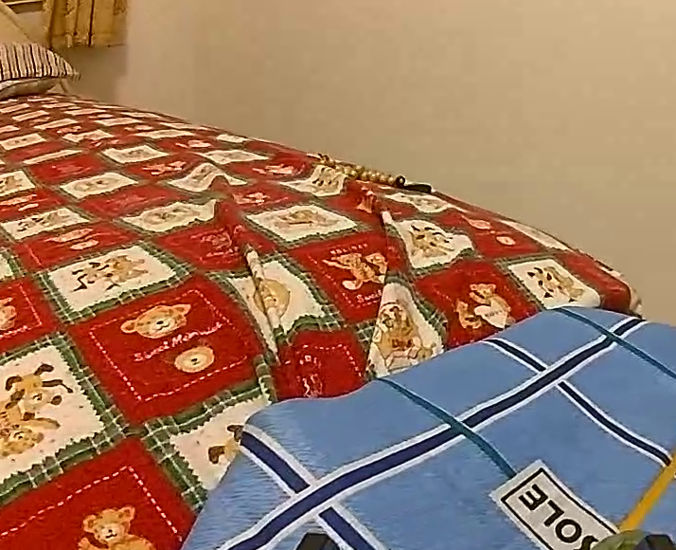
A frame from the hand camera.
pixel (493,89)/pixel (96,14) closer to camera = pixel (493,89)
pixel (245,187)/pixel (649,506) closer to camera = pixel (649,506)
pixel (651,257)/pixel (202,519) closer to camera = pixel (202,519)
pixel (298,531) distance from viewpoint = 7.0 inches
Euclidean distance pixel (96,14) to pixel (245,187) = 64.8 inches
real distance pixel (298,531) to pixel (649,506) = 6.1 inches
